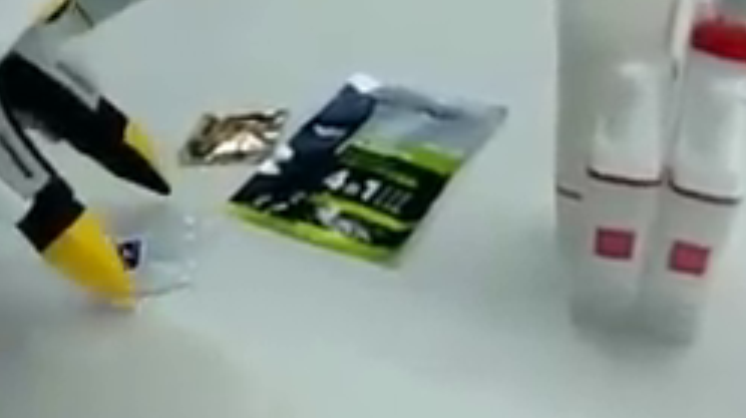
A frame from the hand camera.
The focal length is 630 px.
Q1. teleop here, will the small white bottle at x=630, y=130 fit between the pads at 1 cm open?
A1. No

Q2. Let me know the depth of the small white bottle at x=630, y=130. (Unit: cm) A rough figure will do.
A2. Somewhere near 21 cm.

